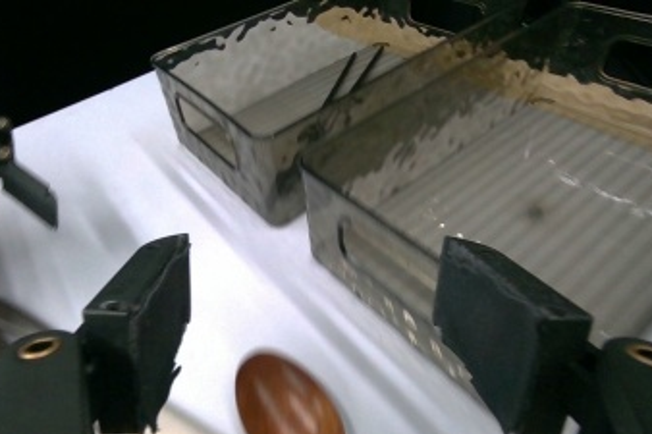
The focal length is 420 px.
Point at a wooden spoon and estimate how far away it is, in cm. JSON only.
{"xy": [290, 417], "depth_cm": 18.9}
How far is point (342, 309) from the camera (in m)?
0.241
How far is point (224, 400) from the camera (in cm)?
21.6
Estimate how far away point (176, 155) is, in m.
0.368
